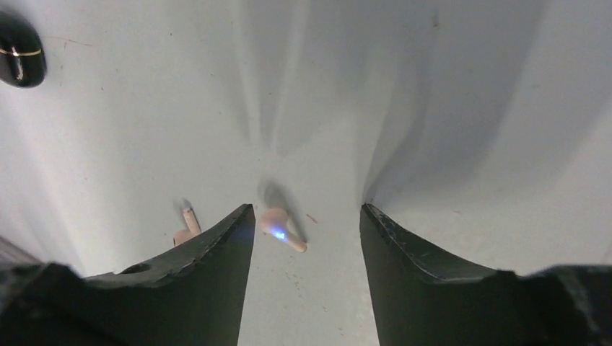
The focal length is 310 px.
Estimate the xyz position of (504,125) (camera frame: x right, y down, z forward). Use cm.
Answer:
(6.9, -1.7, 10.9)

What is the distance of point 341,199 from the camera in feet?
0.50

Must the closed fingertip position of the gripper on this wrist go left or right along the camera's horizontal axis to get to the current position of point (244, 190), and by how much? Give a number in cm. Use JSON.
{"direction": "left", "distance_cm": 3.7}

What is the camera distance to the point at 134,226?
257 millimetres

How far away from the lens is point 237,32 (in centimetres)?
13.9

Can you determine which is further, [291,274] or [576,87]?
[291,274]

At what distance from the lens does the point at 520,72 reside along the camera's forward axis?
100 millimetres

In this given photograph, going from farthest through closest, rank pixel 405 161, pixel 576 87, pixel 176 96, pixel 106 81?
pixel 106 81 > pixel 176 96 > pixel 405 161 > pixel 576 87

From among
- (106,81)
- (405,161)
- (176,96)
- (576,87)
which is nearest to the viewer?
(576,87)

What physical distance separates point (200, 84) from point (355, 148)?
3.46 inches

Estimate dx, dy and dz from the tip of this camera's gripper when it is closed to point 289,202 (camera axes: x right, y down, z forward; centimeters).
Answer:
(-1.0, -0.2, 2.0)

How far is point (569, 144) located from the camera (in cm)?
10.3

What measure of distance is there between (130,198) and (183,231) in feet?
0.18

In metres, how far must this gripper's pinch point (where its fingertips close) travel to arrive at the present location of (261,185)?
0.04

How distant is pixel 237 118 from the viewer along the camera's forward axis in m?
0.16

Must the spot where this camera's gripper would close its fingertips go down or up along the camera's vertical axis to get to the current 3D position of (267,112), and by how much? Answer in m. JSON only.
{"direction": "up", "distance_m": 0.047}

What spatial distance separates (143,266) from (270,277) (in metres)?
0.14

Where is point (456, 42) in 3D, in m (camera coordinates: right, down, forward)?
(0.050, -0.045, 0.104)

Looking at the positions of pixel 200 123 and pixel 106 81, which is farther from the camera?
pixel 106 81

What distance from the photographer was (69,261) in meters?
0.36

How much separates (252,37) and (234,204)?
9.7 centimetres

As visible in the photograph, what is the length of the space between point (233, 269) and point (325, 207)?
0.07 m

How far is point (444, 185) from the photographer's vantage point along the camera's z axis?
128 millimetres

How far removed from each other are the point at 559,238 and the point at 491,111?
2.24 inches

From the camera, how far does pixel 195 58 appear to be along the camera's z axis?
0.511 feet

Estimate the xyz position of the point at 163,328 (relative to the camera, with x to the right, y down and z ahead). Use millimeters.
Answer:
(-28, 30, 60)

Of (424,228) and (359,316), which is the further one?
(359,316)
